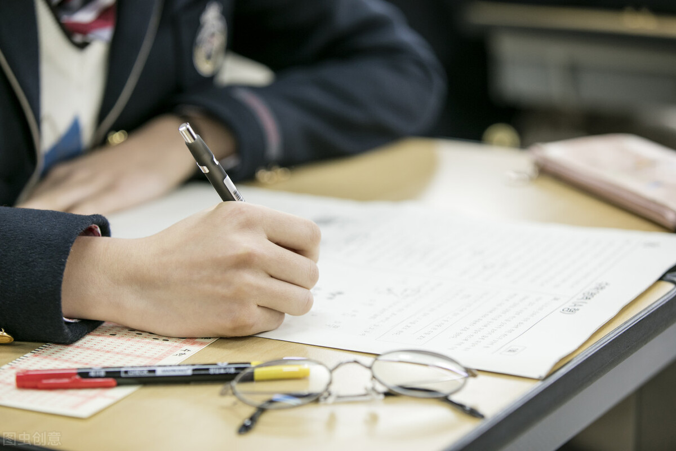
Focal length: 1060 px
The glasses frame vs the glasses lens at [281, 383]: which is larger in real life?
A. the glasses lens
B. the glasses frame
B

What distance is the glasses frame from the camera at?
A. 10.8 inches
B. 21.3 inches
B

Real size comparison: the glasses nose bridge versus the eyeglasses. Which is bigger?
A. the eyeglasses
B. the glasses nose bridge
A

